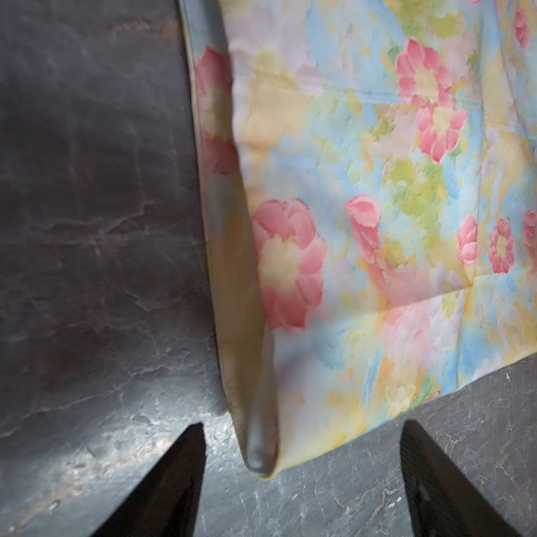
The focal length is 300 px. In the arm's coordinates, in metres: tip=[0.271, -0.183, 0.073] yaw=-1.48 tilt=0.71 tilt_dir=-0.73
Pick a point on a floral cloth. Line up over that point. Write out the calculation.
Floral cloth: at (373, 202)
Spot straight below the gripper: (268, 411)
Gap right in the image ~ 0.070 m
Gap up in the image ~ 0.083 m
Image right, in the arm's axes = (cos(yaw), sin(yaw)) = (cos(-1.48), sin(-1.48)) = (0.091, -0.996)
Image up, in the arm's axes = (-sin(yaw), cos(yaw)) = (0.996, 0.091)
Move = gap right * image right + gap up * image up = 0.070 * (0.091, -0.996) + 0.083 * (0.996, 0.091) = (0.089, -0.062) m
New position = tip + move = (0.271, -0.183) + (0.089, -0.062) = (0.360, -0.245) m
Distance to move = sqrt(0.089**2 + (-0.062)**2) = 0.108 m
Lined up before moving (within 0.02 m)? 0.108 >= 0.02, so no
